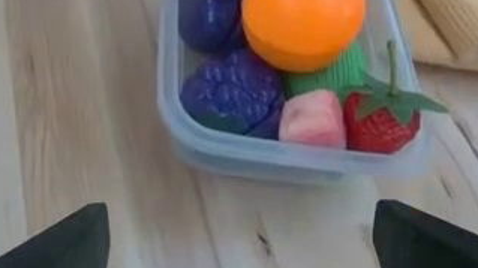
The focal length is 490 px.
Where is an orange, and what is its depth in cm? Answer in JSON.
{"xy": [303, 0], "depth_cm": 19.4}
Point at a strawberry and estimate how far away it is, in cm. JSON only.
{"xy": [382, 108], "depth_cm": 19.4}
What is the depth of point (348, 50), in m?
0.230
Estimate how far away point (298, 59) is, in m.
0.206
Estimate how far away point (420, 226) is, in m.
0.088
